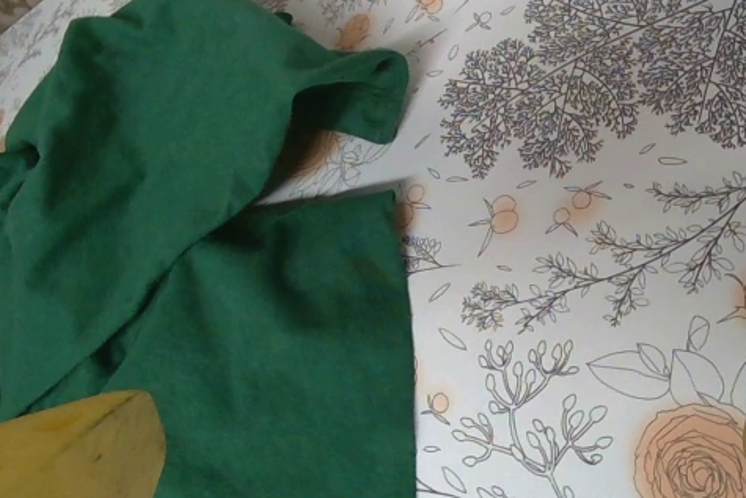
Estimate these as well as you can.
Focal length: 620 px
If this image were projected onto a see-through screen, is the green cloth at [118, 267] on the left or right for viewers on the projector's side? Left
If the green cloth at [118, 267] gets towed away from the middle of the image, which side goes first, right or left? Left
